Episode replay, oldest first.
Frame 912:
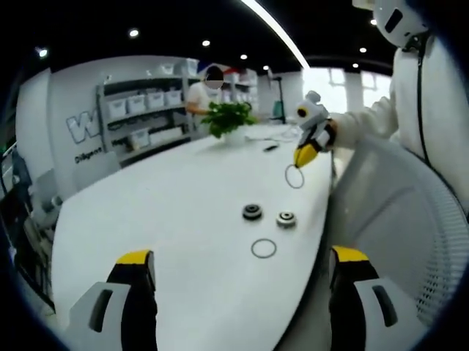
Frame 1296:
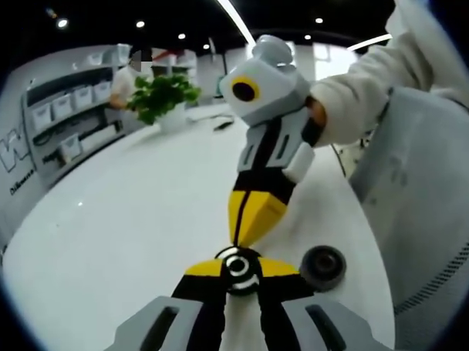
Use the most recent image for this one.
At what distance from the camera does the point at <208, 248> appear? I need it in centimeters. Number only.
16.0
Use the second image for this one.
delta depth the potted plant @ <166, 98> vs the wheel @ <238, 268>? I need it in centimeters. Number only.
49.6
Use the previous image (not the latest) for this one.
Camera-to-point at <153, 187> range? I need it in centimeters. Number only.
53.2
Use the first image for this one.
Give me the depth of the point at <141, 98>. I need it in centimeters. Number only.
168.0
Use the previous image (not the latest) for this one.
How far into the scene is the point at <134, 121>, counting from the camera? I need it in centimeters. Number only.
211.8
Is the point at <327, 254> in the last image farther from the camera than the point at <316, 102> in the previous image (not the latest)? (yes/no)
No.
